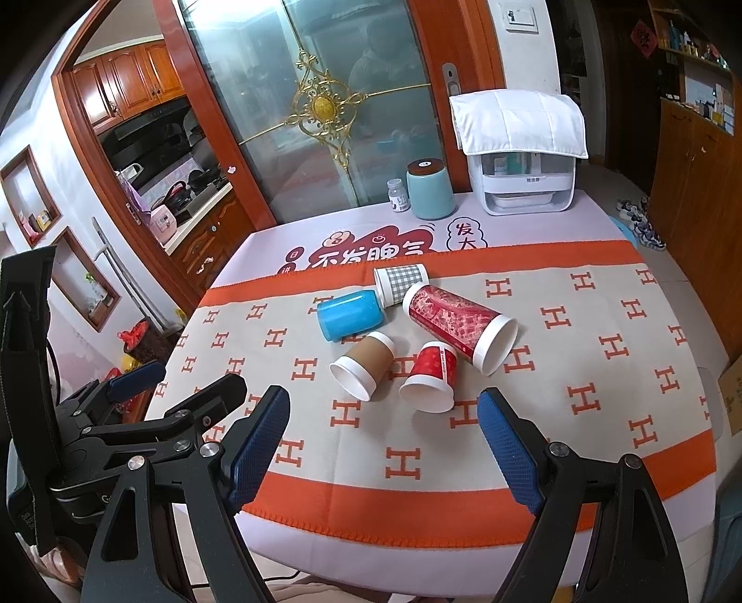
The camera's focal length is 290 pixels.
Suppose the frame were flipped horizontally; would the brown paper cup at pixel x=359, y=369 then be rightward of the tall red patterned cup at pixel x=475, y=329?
yes
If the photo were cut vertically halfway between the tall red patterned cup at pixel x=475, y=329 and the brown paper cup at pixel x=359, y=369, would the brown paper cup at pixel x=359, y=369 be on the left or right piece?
left
